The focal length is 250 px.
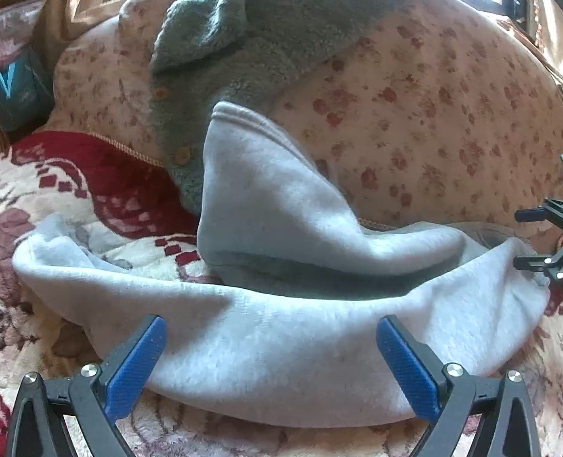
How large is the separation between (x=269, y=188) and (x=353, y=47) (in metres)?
0.317

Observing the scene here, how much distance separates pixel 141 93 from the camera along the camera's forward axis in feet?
1.093

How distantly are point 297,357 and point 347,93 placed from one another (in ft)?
1.183

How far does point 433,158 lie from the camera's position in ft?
1.093

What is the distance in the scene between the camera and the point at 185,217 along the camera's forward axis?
34.2 cm

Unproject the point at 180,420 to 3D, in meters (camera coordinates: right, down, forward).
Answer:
(-0.076, 0.144, 0.133)

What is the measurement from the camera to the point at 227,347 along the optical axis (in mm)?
132

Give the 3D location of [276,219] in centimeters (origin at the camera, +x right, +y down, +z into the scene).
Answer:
(-0.4, -0.7, 18.1)

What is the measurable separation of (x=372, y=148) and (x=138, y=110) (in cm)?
38.8

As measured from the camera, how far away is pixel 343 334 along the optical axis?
123mm

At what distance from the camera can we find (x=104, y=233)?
28.5 centimetres

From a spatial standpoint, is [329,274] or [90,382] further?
[329,274]

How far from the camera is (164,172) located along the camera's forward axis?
1.128ft

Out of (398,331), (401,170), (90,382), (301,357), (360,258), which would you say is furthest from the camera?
(401,170)

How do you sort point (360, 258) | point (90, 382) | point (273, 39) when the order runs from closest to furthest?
point (90, 382)
point (360, 258)
point (273, 39)

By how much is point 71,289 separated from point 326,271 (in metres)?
0.204

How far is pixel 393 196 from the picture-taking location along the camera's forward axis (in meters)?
0.346

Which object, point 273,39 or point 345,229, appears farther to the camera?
point 273,39

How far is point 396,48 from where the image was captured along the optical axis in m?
0.295

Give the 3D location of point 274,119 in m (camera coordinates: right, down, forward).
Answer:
(-0.010, -0.163, 0.344)

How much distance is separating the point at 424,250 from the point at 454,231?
6.3 centimetres

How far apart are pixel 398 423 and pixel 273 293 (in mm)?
171

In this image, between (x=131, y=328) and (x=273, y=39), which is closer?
(x=131, y=328)
